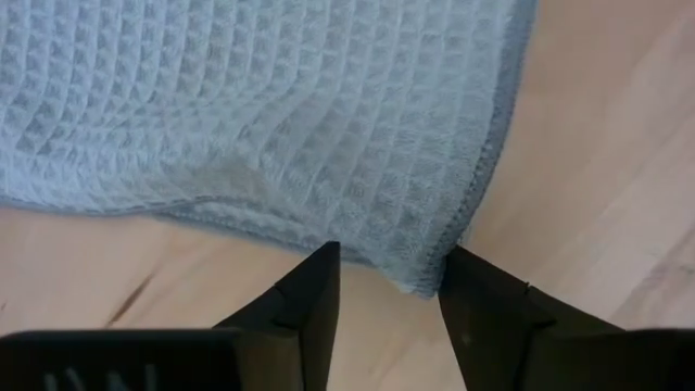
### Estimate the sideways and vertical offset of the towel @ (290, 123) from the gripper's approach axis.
2.9 cm left, then 4.0 cm up

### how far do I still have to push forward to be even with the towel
1.7 cm

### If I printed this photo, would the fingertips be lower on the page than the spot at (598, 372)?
no

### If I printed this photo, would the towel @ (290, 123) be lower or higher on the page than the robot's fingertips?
higher

